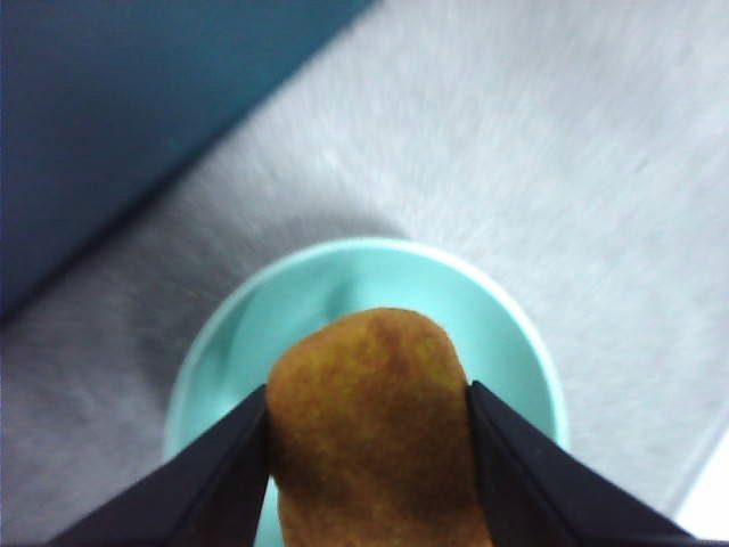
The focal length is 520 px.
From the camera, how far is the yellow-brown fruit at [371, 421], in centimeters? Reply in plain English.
The distance from the camera to the yellow-brown fruit at [371, 421] is 10.1 cm.
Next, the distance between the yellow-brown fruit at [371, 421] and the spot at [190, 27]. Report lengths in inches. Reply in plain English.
The distance of the yellow-brown fruit at [371, 421] from the spot at [190, 27] is about 7.9 in.
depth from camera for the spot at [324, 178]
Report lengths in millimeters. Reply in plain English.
The distance between the lens and the spot at [324, 178] is 227 mm.
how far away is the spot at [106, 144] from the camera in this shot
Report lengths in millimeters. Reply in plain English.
The spot at [106, 144] has a depth from the camera of 208 mm.
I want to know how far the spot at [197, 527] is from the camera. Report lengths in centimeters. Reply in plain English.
From where the picture was taken, the spot at [197, 527] is about 7.7 cm away.
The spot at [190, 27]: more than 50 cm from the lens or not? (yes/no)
no
